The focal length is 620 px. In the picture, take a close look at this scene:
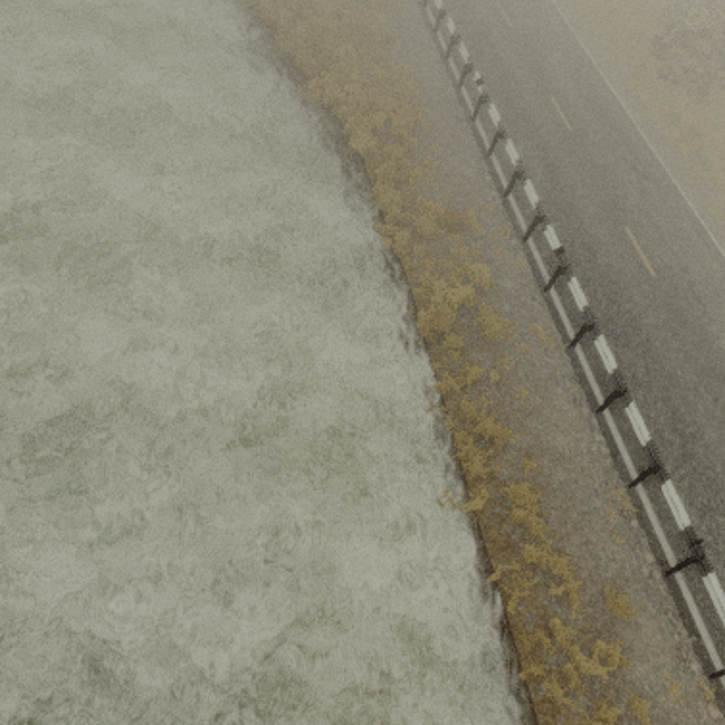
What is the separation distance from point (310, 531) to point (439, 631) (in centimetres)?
298

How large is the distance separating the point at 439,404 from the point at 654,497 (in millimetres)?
5057

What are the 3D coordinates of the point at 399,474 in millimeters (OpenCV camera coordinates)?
(769, 2345, 12433)

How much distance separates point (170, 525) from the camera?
425 inches

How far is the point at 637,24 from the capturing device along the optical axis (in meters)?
32.9

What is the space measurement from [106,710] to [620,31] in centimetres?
3443

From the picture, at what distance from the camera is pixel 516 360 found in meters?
14.7

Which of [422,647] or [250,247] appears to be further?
[250,247]

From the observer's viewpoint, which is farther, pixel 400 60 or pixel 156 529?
pixel 400 60

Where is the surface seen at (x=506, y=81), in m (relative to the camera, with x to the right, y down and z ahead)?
(5.38, -10.09, 24.03)

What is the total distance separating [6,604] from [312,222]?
1145 centimetres

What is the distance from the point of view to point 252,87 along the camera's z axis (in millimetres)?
20686

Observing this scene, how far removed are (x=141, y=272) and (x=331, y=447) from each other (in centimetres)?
614

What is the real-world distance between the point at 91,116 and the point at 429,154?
375 inches

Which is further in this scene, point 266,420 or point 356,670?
point 266,420

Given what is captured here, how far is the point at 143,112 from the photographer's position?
18.7 m

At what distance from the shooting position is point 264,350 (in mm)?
13959

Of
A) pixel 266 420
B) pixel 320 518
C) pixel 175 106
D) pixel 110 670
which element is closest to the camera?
pixel 110 670

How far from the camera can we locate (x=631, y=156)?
22.7 m

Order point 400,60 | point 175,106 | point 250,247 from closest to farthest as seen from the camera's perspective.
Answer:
point 250,247
point 175,106
point 400,60

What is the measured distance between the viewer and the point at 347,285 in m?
15.8

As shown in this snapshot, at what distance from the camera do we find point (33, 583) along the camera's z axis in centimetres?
971
